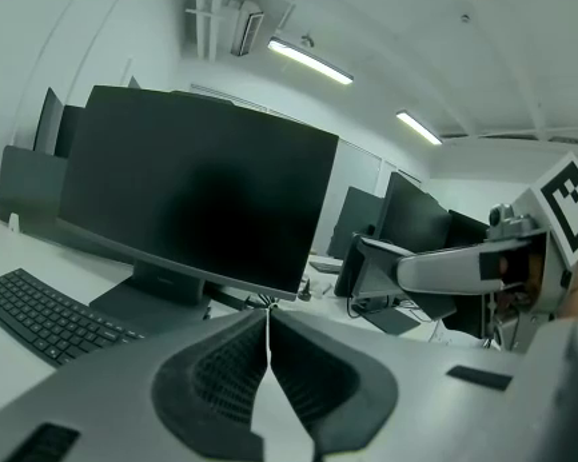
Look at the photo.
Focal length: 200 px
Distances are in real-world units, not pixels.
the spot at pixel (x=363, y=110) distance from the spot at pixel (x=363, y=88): 1.4ft
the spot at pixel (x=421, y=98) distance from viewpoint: 9.7ft
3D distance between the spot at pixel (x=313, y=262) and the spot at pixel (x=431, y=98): 12.8ft
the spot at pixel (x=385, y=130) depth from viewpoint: 11.4ft
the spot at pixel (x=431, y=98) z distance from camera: 9.3ft
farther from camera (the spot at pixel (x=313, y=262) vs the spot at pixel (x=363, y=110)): The spot at pixel (x=363, y=110)
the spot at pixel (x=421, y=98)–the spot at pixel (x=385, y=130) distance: 3.0ft
